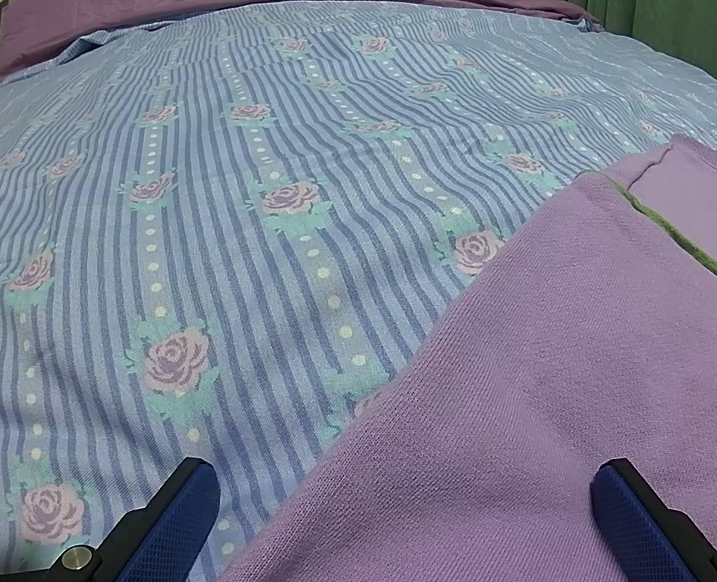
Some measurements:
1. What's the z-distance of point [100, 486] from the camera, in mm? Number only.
94
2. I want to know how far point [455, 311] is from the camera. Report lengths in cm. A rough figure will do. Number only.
11
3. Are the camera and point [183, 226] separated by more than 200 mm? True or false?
False
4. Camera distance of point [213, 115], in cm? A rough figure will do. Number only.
21
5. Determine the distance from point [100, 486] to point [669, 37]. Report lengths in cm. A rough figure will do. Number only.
202
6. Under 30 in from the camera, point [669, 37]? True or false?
False
